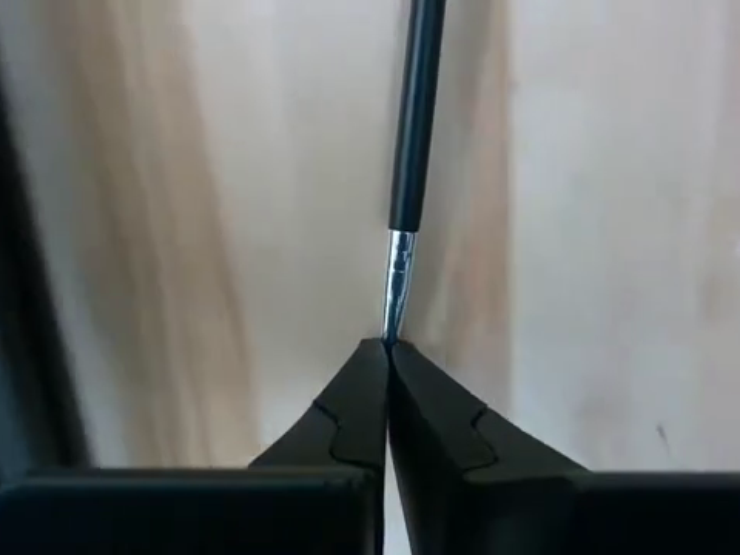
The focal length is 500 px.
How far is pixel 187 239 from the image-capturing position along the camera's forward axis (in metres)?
0.09

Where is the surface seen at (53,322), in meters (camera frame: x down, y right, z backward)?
(0.008, -0.058, -0.088)

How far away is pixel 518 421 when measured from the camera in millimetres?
105

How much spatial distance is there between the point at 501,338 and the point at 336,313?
3.3 centimetres

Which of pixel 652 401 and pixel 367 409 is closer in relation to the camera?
pixel 367 409

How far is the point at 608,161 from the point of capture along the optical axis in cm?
9.2

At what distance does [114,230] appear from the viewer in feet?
0.28

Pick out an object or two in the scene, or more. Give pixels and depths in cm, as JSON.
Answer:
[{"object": "metal ferrule", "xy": [392, 327], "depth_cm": 9.5}]

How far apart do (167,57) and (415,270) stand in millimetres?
55

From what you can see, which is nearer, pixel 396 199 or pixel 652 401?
pixel 396 199

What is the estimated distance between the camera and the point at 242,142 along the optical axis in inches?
3.27

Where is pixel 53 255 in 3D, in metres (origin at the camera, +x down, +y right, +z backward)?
(-0.004, -0.055, -0.084)

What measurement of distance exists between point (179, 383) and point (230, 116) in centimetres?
5.0

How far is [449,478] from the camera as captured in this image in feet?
0.21

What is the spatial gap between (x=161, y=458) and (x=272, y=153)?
6.4cm

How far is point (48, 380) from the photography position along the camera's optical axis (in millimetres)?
91

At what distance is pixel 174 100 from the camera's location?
0.08 metres
